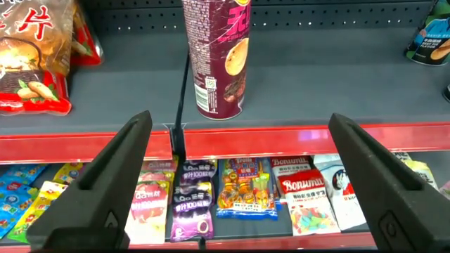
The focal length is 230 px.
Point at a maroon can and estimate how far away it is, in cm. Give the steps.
Location: (214, 63)
Edge pixels: (190, 59), (247, 59)
Size in the image = 247 − 190 = 57 px
Real size ≈ 6.3 cm
Distance = focal length × real size / size in the image = 230 × 6.3 / 57 = 25.4 cm
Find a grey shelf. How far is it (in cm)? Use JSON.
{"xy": [317, 91], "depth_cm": 34.3}
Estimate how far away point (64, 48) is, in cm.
33.9
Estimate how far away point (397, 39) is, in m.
0.449
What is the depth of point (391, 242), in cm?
8.0
